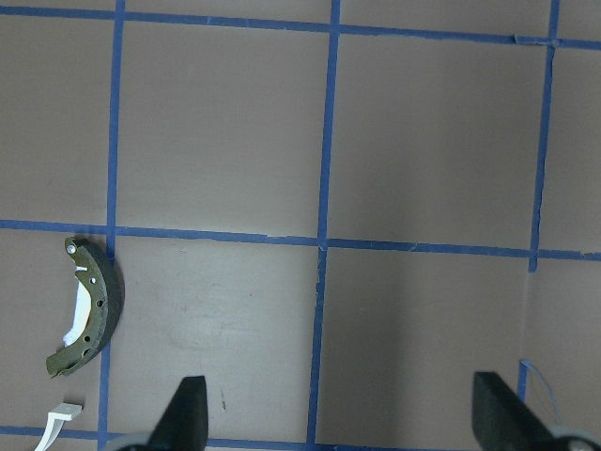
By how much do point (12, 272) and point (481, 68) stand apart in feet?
1.89

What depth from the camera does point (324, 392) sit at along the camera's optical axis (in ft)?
1.65

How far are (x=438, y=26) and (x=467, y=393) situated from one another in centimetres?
41.8

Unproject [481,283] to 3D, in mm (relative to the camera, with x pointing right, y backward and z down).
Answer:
(202, -497, 67)

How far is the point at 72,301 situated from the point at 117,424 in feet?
0.50

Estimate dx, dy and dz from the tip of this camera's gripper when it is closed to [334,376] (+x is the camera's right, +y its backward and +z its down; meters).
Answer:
(0.023, -0.340, 0.116)

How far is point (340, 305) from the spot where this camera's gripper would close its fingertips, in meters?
0.34

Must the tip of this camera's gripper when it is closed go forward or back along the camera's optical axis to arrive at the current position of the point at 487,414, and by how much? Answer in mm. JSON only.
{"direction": "back", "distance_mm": 27}

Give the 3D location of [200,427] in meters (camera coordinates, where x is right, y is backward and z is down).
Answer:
(-0.033, -0.137, 0.064)

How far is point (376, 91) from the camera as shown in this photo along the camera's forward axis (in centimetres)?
48.6

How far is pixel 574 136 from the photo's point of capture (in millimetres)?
490

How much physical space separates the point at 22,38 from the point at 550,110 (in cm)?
59.6

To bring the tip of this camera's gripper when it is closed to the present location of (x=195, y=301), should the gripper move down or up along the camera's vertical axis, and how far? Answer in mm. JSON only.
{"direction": "down", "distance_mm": 29}

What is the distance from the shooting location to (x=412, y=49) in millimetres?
484

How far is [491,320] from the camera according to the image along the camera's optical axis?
499 mm

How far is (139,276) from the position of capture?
0.49m

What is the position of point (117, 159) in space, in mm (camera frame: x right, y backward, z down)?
(-209, -487, -73)

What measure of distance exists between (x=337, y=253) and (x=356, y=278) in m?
0.04

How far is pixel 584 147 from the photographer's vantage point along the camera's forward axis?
0.49 m

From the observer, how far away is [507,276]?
49.7 centimetres

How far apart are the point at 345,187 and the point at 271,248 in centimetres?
10.8

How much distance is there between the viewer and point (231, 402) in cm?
50.1
